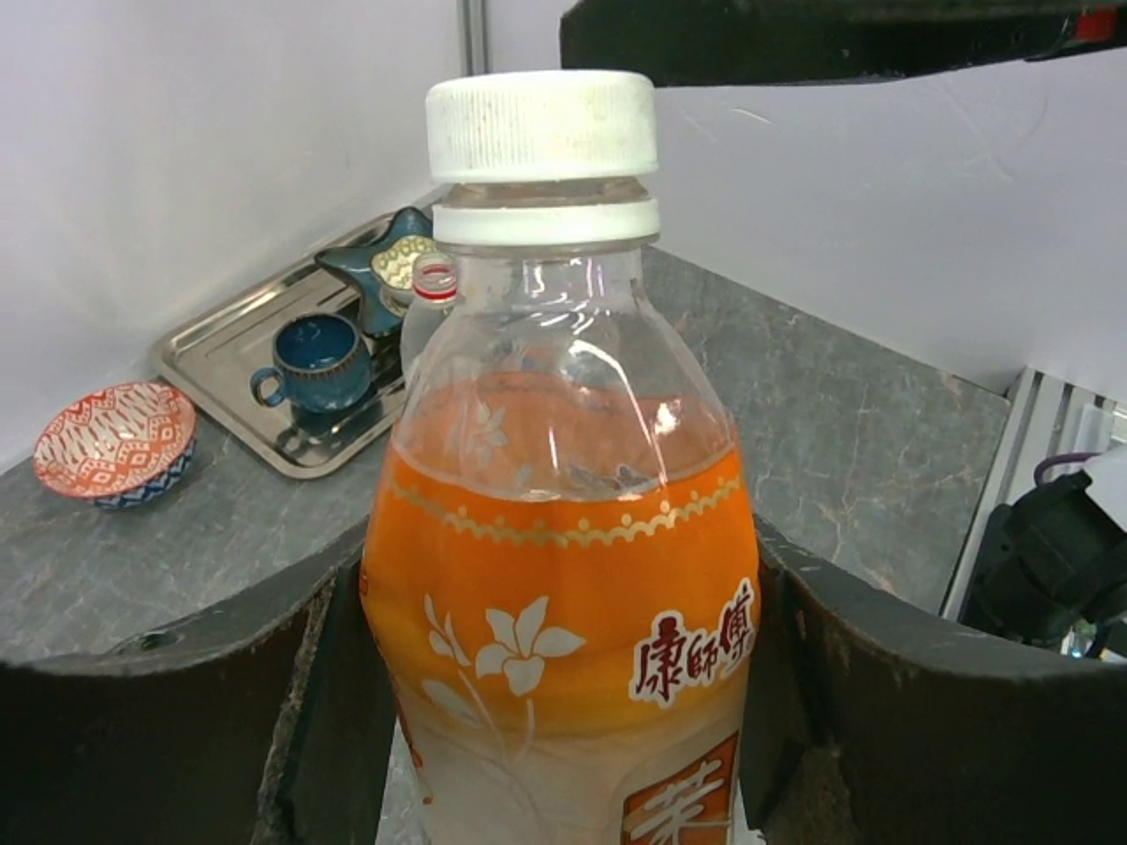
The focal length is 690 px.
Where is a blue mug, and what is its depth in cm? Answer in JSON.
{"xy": [323, 361], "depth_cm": 65.0}
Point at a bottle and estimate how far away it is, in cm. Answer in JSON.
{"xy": [560, 571], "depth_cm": 7.8}
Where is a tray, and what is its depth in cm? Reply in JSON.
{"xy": [208, 356], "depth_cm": 68.0}
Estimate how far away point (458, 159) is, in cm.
8.2
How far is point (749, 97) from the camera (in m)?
0.713
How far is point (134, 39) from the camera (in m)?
0.549
